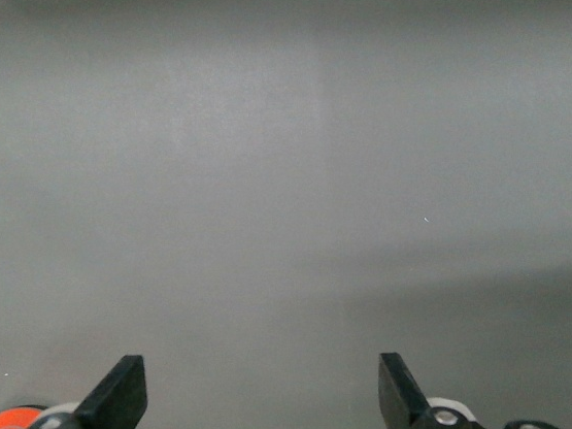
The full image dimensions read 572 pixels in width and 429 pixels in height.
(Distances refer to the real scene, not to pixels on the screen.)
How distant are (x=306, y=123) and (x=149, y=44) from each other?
247mm

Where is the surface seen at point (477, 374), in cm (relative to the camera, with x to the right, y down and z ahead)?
(30.1, 25.2, 61.2)

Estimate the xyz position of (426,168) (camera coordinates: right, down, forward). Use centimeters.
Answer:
(20.1, -6.5, 57.3)

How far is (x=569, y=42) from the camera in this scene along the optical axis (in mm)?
541

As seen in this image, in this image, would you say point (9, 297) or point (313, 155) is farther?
point (9, 297)

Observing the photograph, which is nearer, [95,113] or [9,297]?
[95,113]

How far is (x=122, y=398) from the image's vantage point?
0.13 m

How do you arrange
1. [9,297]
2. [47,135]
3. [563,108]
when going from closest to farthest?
1. [563,108]
2. [47,135]
3. [9,297]

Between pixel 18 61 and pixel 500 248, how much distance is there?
29.65 inches

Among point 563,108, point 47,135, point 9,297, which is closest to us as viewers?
point 563,108

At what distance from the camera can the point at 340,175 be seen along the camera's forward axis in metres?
0.58

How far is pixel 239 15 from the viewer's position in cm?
55.8

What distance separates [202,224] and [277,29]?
296mm

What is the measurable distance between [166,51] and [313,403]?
22.85 inches

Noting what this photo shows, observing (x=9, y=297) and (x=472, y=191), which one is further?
(x=9, y=297)

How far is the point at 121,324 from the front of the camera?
2.069ft

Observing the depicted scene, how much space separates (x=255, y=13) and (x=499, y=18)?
33.1 centimetres

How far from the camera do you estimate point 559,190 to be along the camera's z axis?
0.57m

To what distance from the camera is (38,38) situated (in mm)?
576

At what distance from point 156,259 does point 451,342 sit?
47.4 cm

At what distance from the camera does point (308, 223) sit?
592 mm

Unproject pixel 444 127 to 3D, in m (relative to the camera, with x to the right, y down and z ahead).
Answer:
(0.224, -0.123, 0.565)

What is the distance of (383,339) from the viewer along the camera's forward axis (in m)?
0.61
